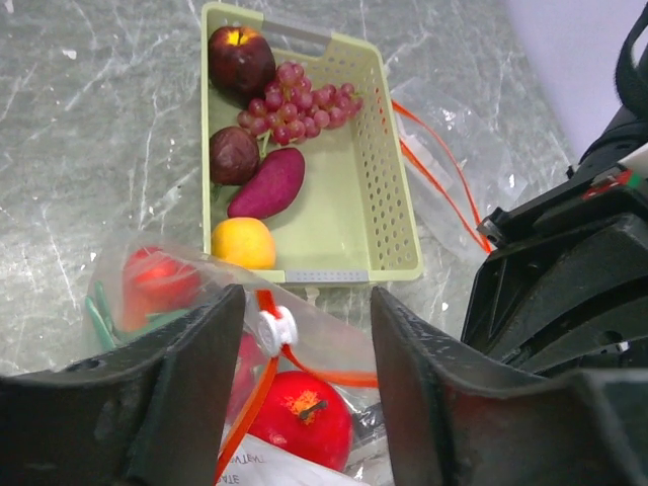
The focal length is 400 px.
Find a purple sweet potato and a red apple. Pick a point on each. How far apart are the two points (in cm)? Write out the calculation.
Purple sweet potato: pixel (270, 191), depth ≈ 39.4 cm
Red apple: pixel (241, 63), depth ≈ 39.1 cm
Difference in the image plane ≈ 13.1 cm
Depth difference = 39.4 - 39.1 = 0.3 cm
Total distance = √(difference in the image plane² + depth difference²) = √(13.1² + 0.3²) = 13.1 cm
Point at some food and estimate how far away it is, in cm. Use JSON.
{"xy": [305, 417], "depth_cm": 24.4}
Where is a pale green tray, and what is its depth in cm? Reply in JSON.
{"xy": [347, 232], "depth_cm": 46.5}
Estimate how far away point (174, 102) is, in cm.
43.6
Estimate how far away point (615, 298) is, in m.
0.16
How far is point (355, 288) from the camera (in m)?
0.45
